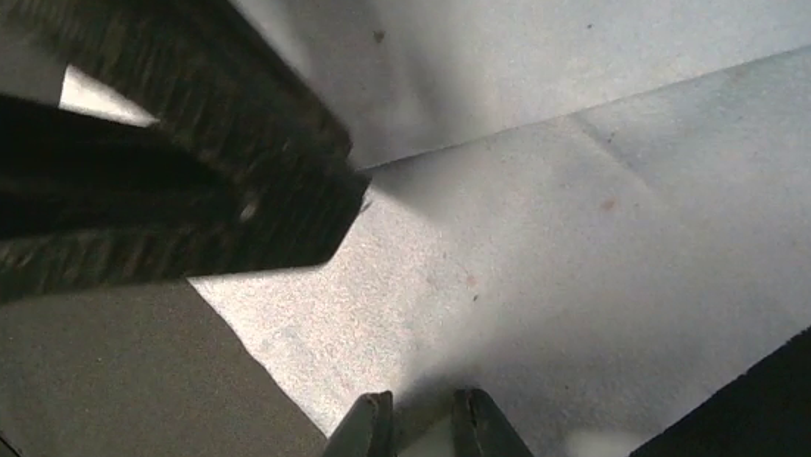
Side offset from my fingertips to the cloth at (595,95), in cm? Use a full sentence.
The off-center distance of the cloth at (595,95) from the gripper centerline is 2.5 cm to the right.
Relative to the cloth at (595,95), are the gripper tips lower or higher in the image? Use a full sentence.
The gripper tips are lower in the image.
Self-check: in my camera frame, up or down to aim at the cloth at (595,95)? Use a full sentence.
In the camera picture, the vertical way to aim at the cloth at (595,95) is up.
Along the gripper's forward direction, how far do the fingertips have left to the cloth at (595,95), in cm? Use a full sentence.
Depth-wise, along the approach, the cloth at (595,95) lies in front of the fingers by 1.5 cm.
